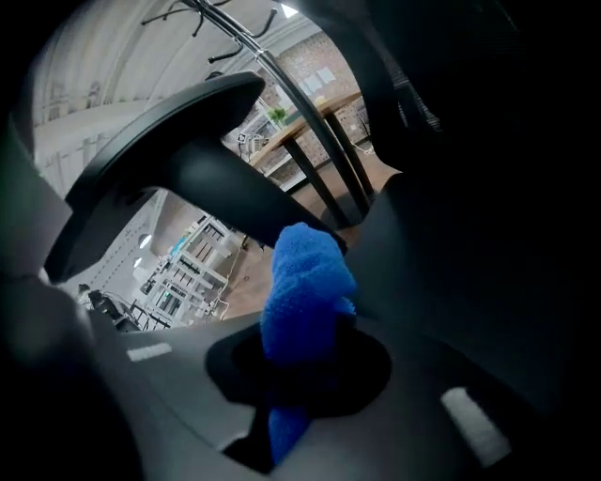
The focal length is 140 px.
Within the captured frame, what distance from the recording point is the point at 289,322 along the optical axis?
0.215ft

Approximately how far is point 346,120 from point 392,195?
2.820m

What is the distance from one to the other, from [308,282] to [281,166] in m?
2.996

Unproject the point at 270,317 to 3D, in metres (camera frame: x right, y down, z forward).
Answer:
(-0.016, 0.041, 0.068)

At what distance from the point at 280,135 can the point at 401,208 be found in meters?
0.575

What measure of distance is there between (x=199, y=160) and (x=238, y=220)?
2.41 inches

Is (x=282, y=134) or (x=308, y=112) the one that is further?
(x=282, y=134)

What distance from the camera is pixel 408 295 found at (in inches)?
3.64

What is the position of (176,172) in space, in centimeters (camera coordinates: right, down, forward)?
(-10.0, -5.3, 8.4)

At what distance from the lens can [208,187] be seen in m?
0.102

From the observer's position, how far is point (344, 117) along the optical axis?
6.569 ft

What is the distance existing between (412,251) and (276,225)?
0.442 ft

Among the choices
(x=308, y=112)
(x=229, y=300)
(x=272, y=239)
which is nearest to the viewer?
(x=272, y=239)

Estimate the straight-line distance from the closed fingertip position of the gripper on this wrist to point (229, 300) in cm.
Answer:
166.1

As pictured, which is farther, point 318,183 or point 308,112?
point 318,183

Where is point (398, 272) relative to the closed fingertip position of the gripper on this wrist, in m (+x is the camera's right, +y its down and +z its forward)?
(0.091, -0.023, 0.002)

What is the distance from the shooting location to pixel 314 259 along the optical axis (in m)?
0.080

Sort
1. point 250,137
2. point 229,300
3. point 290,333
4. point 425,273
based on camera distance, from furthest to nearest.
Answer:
point 229,300, point 250,137, point 425,273, point 290,333

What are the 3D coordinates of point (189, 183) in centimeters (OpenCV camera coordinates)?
(-9.1, -4.4, 9.2)

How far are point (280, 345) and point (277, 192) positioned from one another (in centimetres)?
12.6

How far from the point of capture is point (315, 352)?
66mm

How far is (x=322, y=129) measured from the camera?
36.9 cm

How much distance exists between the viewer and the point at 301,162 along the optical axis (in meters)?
0.783

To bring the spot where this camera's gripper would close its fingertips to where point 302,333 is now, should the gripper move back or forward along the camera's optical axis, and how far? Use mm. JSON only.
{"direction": "back", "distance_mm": 41}

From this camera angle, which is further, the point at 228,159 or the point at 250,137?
the point at 250,137

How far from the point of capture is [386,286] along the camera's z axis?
108 millimetres

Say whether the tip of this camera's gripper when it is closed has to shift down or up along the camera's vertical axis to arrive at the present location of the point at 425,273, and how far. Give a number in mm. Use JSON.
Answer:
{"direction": "up", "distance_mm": 24}
